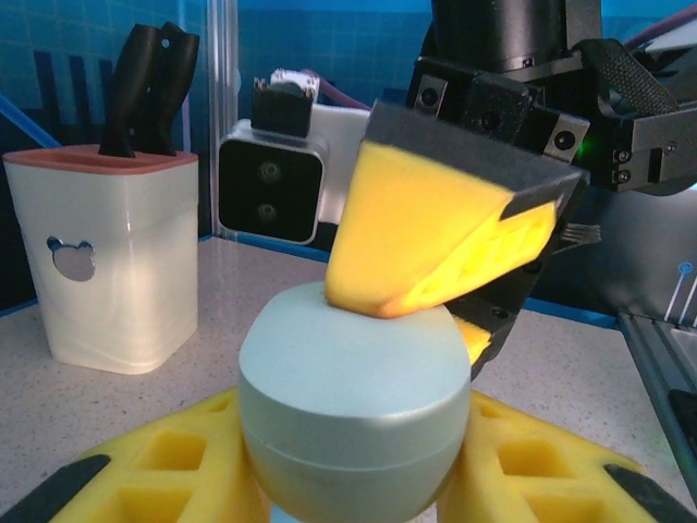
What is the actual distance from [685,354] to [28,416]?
72.6 centimetres

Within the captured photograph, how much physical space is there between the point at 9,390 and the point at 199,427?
427 mm

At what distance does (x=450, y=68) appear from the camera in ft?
0.44

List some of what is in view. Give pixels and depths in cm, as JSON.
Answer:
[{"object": "charging case", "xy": [354, 381], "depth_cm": 6.1}]

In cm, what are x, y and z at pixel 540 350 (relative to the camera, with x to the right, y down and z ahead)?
(23.9, 11.1, 52.3)

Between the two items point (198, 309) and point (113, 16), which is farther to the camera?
point (113, 16)

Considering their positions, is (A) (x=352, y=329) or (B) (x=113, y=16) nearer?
(A) (x=352, y=329)

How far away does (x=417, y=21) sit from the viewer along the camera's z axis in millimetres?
641

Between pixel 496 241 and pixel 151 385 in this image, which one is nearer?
pixel 496 241

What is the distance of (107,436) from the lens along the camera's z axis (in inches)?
13.32

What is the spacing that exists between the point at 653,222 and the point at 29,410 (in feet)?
2.52

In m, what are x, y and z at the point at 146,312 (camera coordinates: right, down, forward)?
(-0.190, 0.048, 0.397)

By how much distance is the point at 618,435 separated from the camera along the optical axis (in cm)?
38.9

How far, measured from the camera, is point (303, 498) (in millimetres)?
61

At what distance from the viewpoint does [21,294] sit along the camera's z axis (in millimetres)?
546

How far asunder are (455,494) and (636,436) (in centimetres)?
42.7

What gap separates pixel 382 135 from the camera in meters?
0.09

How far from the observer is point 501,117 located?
12.6cm
